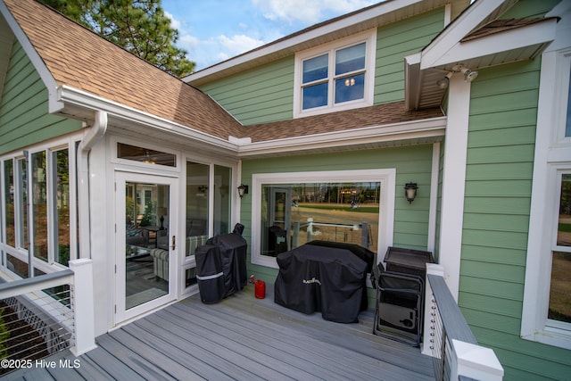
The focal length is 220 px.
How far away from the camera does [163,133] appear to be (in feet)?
9.91

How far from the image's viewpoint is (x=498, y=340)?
2.26m

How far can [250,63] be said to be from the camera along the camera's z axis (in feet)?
17.0

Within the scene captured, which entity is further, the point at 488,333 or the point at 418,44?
the point at 418,44

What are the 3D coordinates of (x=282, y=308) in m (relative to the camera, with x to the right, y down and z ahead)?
(-0.05, 1.91, 3.52)

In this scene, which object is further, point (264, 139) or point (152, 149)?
point (264, 139)

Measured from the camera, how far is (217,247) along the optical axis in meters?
3.55

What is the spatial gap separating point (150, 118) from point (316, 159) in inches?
103

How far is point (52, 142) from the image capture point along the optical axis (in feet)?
10.7

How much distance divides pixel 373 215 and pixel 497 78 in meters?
2.20

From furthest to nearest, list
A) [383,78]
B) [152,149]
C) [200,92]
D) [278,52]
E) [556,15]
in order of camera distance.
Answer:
1. [200,92]
2. [278,52]
3. [383,78]
4. [152,149]
5. [556,15]

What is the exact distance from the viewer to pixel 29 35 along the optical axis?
2.66 metres

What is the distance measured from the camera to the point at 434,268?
238cm

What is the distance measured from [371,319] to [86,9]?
1339 centimetres

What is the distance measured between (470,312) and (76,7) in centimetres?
1309

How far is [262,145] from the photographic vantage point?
3.99 metres

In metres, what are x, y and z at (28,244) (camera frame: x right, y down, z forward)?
(-4.56, 0.95, 3.86)

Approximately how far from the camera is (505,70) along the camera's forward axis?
2.24 meters

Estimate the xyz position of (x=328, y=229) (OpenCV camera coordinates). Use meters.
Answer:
(0.80, 0.73, 4.04)

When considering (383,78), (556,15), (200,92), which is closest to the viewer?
(556,15)

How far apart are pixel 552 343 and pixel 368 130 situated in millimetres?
2865

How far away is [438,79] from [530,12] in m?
0.88

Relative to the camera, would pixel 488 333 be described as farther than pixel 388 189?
No
